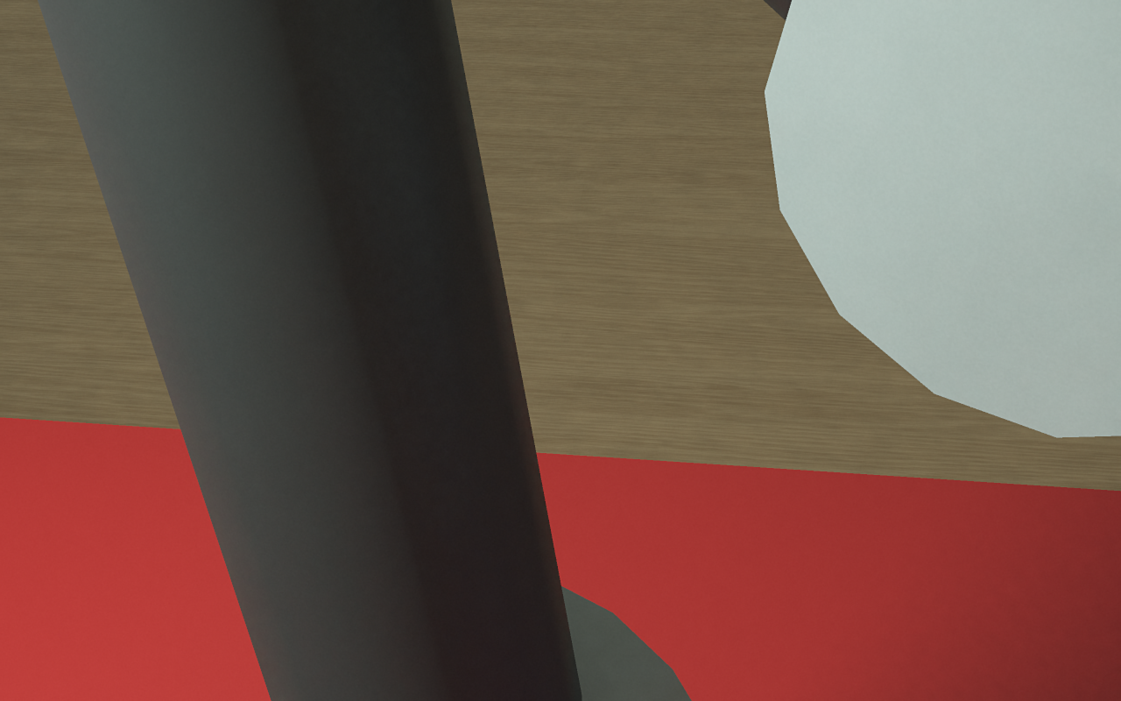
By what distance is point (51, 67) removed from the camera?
3.21m

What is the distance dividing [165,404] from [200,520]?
1.35 meters

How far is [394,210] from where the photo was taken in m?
0.27

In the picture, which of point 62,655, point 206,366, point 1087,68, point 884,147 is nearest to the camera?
point 1087,68

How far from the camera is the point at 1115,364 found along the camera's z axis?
0.23 metres

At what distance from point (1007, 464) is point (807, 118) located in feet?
5.76

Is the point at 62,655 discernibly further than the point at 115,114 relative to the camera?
Yes

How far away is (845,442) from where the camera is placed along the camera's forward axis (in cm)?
193.2

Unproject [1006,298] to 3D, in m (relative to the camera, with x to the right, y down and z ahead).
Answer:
(0.082, -0.010, 0.238)

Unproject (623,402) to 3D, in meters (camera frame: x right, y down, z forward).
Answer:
(0.097, 0.081, 2.020)

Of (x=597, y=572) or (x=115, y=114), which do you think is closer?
(x=115, y=114)

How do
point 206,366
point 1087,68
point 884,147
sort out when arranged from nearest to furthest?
point 1087,68, point 884,147, point 206,366

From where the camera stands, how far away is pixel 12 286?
7.642 feet

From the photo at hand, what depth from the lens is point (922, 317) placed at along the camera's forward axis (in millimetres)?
251

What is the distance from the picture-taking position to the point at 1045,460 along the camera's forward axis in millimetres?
1891

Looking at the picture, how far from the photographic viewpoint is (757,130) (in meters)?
2.86

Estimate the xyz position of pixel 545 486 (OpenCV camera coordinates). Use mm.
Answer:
(-9, 79, 759)

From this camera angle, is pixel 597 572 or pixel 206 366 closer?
pixel 206 366

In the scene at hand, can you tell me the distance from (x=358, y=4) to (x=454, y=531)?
0.396 ft

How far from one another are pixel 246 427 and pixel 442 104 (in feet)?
0.27

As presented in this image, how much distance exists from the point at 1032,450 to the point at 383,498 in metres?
1.78

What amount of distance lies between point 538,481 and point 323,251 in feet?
0.33

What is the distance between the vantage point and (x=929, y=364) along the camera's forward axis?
0.835 ft
